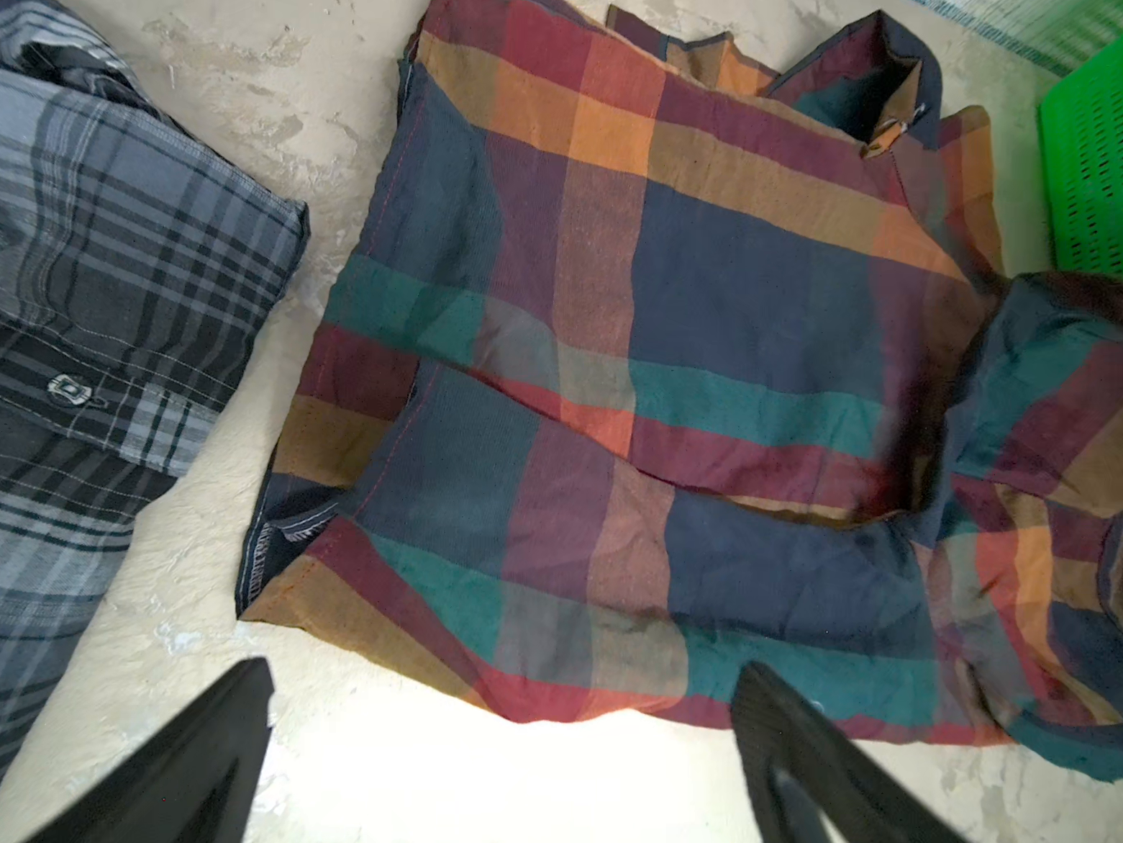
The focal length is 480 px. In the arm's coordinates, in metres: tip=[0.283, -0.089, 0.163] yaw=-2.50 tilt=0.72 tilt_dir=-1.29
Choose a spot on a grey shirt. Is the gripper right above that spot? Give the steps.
Grey shirt: at (25, 294)
Going straight down, the gripper lands at: (409, 597)
Offset right in the image: about -0.143 m
Offset up in the image: about 0.107 m
Image right, in the arm's axes = (cos(yaw), sin(yaw)) = (cos(-2.50), sin(-2.50)) = (-0.801, -0.598)
Image up, in the arm's axes = (-sin(yaw), cos(yaw)) = (0.598, -0.801)
Move = offset right * image right + offset up * image up = -0.143 * (-0.801, -0.598) + 0.107 * (0.598, -0.801) = (0.179, 0.000) m
Target = tip + move = (0.283, -0.089) + (0.179, 0.000) = (0.462, -0.089) m
Distance to move = sqrt(0.179^2 + 0.000^2) = 0.179 m
Lined up (within 0.02 m)? 0.179 >= 0.02, so no
